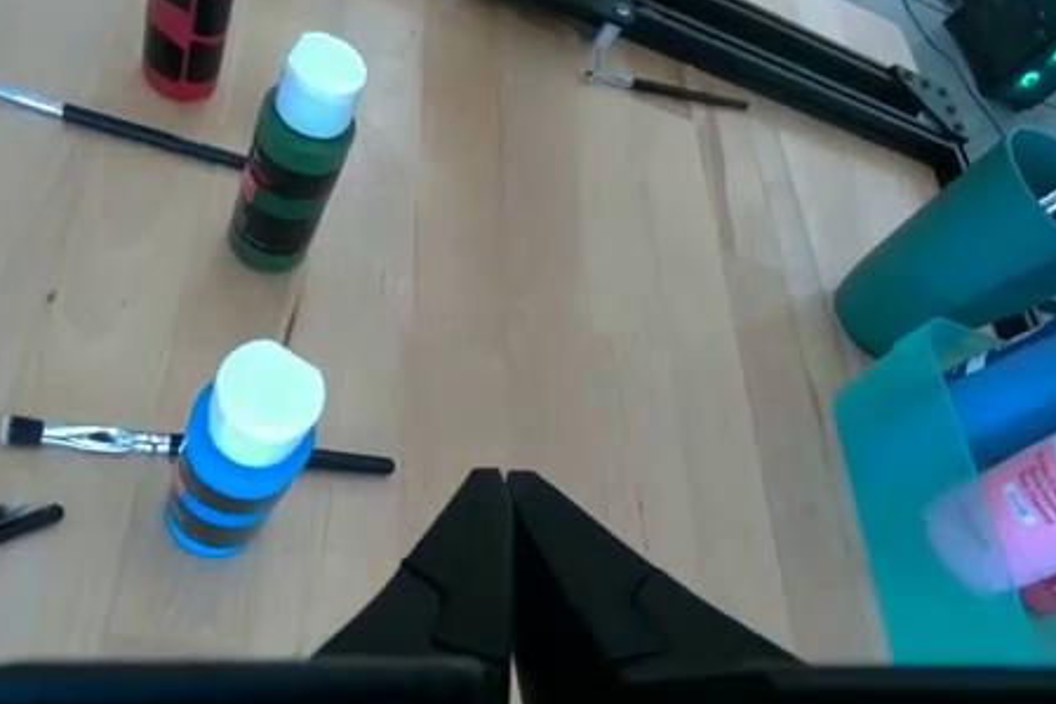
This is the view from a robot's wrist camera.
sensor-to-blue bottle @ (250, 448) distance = 19 cm
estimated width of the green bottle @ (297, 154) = 3 cm
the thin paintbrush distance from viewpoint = 26 cm
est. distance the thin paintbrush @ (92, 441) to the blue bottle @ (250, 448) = 10 cm
